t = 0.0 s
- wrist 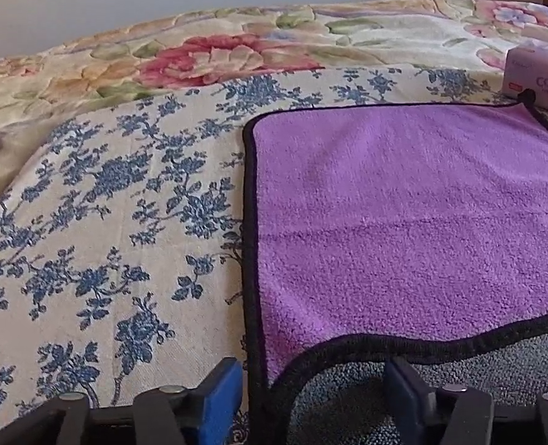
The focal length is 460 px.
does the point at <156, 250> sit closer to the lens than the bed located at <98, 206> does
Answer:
Yes
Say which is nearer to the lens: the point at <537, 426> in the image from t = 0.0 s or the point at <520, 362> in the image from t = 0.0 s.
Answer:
The point at <537, 426> in the image from t = 0.0 s
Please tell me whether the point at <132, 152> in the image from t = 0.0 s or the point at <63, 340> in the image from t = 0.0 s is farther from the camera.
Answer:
The point at <132, 152> in the image from t = 0.0 s
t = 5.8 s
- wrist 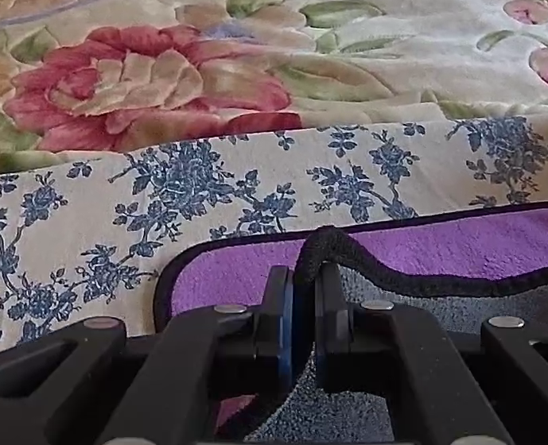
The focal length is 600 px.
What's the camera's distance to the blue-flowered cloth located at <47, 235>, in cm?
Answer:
31.4 cm
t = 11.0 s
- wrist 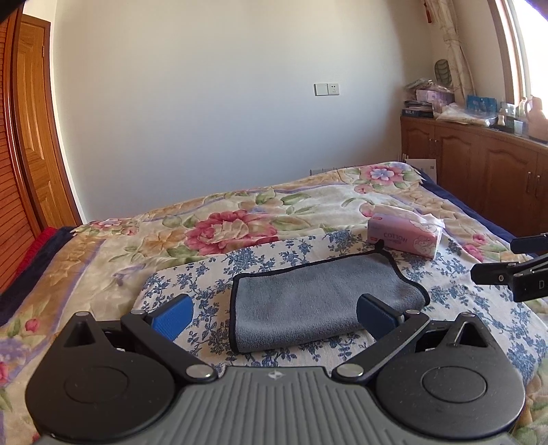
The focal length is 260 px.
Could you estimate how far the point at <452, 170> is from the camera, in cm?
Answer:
120.9 cm
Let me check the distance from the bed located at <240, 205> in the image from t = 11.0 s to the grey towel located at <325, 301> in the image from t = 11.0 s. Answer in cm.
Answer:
54.6 cm
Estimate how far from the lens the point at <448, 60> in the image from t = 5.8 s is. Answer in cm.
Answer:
53.9 cm
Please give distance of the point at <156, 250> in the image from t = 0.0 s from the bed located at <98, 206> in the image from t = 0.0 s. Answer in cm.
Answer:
7.8 cm
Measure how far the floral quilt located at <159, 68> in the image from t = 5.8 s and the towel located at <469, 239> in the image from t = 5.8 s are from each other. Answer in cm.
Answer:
35.4 cm
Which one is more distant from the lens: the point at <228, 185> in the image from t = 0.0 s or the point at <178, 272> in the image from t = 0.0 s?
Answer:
The point at <228, 185> in the image from t = 0.0 s
